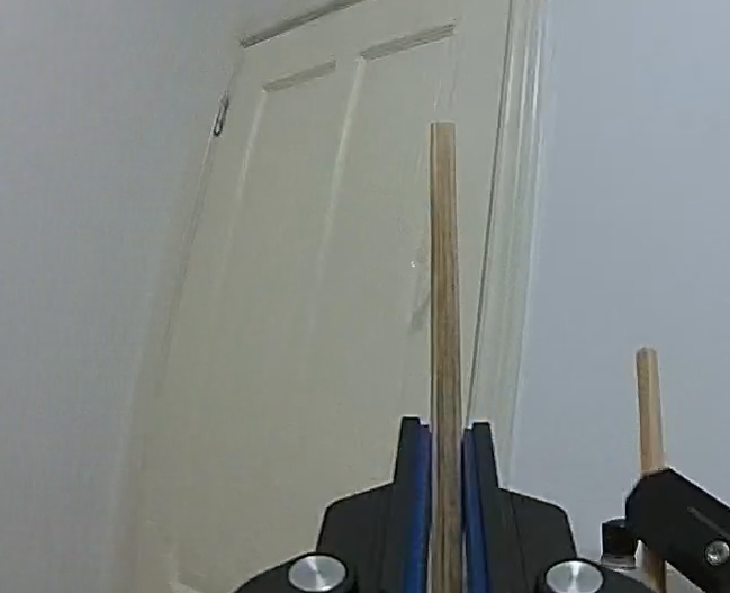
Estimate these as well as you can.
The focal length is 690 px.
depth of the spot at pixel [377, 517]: 0.10 m
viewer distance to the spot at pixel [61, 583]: 1.39 m
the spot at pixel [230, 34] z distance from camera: 1.82 m
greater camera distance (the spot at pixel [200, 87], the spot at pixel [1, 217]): the spot at pixel [200, 87]
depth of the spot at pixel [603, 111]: 1.02 m
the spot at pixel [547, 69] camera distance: 1.11 m
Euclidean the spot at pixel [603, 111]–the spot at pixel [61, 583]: 1.48 m
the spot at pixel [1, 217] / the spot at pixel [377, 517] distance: 1.51 m
